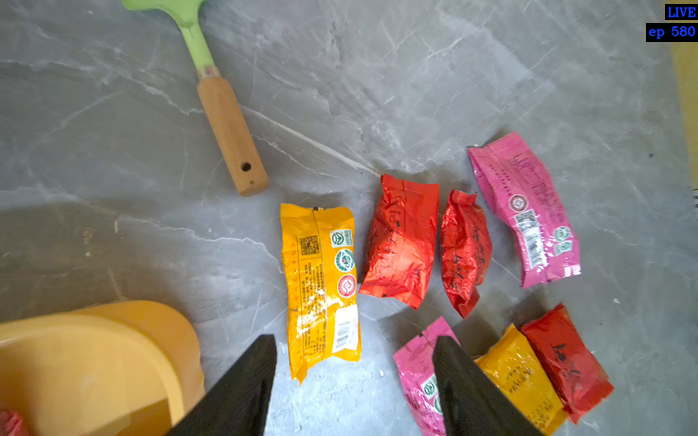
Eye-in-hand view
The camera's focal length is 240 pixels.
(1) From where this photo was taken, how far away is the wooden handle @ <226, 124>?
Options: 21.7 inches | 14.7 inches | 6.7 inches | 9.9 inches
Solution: 6.7 inches
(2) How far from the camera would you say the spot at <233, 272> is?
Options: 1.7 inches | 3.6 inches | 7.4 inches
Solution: 7.4 inches
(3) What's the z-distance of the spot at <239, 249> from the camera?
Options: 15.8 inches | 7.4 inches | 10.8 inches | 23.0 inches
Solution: 7.4 inches
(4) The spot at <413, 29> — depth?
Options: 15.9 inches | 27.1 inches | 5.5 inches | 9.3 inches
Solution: 9.3 inches
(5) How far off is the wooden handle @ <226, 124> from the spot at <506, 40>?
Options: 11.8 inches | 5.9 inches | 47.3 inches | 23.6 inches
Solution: 11.8 inches
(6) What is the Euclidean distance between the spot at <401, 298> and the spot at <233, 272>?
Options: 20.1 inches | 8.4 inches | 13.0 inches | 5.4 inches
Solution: 5.4 inches
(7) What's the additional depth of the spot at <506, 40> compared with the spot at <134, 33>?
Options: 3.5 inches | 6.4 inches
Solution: 3.5 inches
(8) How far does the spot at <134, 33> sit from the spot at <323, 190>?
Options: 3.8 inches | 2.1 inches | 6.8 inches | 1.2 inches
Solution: 6.8 inches
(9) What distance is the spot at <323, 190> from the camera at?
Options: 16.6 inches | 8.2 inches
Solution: 8.2 inches
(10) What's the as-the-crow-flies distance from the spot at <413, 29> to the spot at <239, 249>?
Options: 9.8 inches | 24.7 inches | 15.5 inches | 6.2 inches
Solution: 9.8 inches
